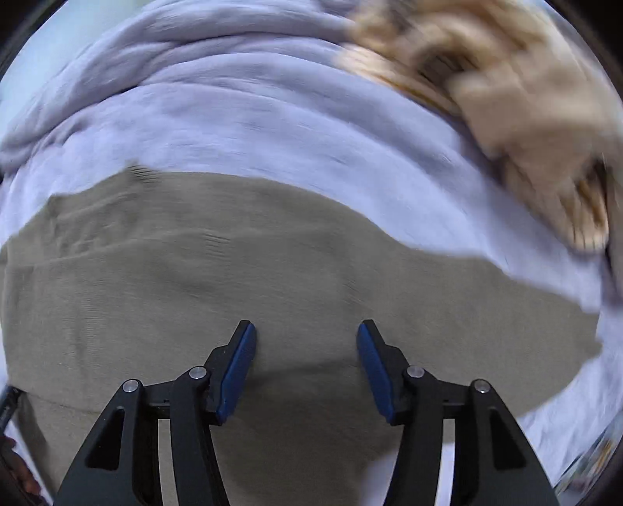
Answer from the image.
| 3D dist the point at (287, 392) to the point at (259, 69) | 10.7 in |
| the point at (337, 208) distance to camera | 6.0 in |
| depth at the point at (287, 392) | 4.8 in |
| the point at (278, 303) camera distance | 5.4 in |
| range to the point at (137, 329) | 5.0 in |
| distance camera to the point at (259, 69) | 6.8 in |
| the point at (308, 273) distance to camera | 5.6 in |
